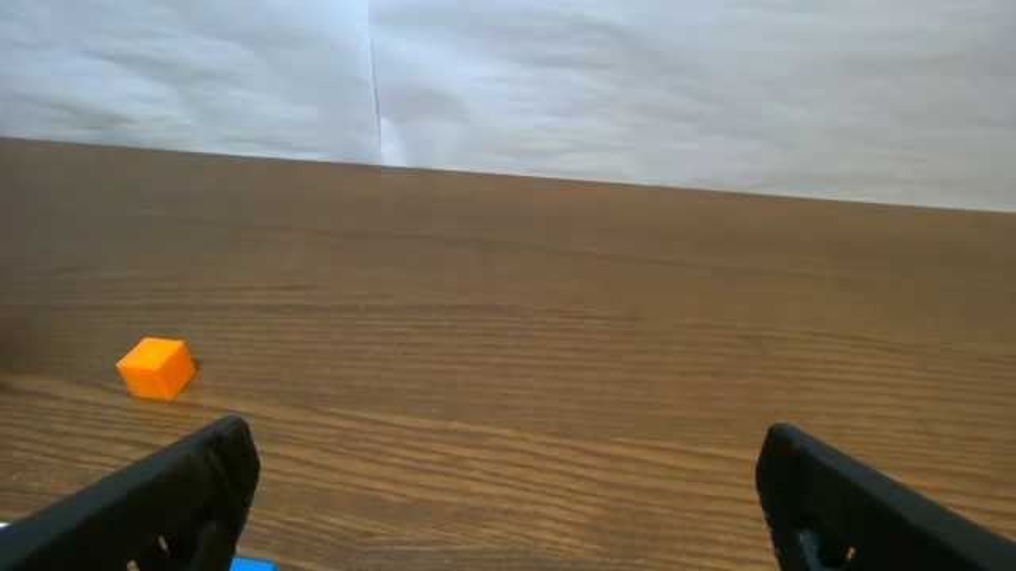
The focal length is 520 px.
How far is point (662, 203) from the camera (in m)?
0.575
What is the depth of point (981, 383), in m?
0.356
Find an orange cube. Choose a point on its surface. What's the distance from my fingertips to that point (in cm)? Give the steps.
Where the fingertips would meet: at (507, 450), depth ≈ 9.9 cm
Orange cube: at (156, 365), depth ≈ 31.1 cm
Ahead = object depth − fingertip depth = 31.1 − 9.9 = 21.2 cm
Right of the fingertips ≈ -21.1 cm
Down from the fingertips ≈ 1.4 cm
Straight-line distance = √(ahead² + right² + down²) = √(21.2² + (-21.1)² + 1.4²) = 29.9 cm
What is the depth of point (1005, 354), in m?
0.383
